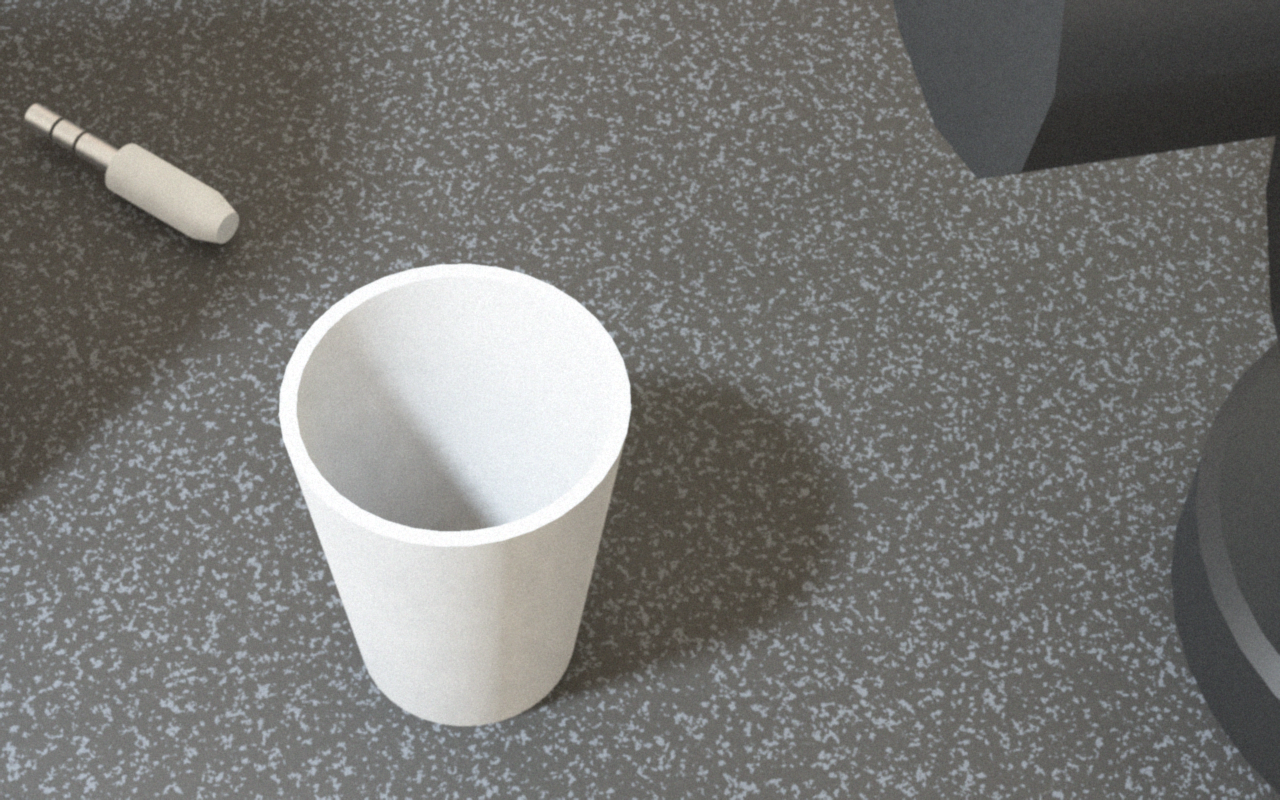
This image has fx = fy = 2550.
- the plug near (x=144, y=179) distance to camera: 60.8 cm
- the cup near (x=459, y=451) range from camera: 53.7 cm
- Distance (the cup near (x=459, y=451), pixel (x=95, y=763)): 9.9 cm
